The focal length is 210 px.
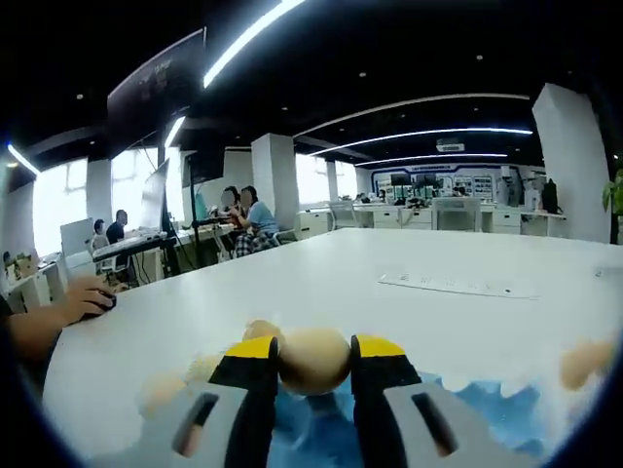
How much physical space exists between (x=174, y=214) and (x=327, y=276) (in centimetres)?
434.9

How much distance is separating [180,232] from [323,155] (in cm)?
428.5

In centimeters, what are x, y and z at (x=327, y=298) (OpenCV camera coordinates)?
(2.0, 9.0, 31.4)

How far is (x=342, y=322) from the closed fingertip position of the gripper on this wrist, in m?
0.127

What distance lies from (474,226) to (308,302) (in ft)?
5.959

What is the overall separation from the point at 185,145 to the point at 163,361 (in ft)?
16.112

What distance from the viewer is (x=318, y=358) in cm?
8.6

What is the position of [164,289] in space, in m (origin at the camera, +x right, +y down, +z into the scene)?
(-0.361, 0.113, 0.385)

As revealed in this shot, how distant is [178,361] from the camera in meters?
0.165

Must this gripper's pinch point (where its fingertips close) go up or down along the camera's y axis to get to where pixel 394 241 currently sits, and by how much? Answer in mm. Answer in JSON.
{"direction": "up", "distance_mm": 57}

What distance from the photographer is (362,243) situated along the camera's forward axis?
2.208ft

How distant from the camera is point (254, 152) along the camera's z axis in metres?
4.364

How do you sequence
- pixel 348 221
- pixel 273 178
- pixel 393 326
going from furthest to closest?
pixel 273 178, pixel 348 221, pixel 393 326

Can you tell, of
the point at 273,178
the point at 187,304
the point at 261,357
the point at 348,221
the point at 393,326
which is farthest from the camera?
the point at 273,178

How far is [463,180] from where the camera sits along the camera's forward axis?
4.404 metres

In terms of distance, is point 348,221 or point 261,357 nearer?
point 261,357

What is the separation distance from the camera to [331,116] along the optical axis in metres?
3.564

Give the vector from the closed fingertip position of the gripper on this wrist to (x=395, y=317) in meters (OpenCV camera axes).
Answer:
(0.092, 0.041, 0.107)

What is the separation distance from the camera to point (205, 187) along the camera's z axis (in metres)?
4.125

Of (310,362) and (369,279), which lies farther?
(369,279)

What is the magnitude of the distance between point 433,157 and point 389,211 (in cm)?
383.9

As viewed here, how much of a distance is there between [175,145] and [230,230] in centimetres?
317.3

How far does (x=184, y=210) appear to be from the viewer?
364.8 cm

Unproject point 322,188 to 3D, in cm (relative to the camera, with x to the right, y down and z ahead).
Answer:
(21.6, -145.0, 547.4)

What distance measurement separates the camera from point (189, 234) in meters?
1.990

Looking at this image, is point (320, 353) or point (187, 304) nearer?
point (320, 353)

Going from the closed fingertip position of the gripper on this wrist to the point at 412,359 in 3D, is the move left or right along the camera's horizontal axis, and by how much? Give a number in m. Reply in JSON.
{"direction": "right", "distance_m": 0.082}
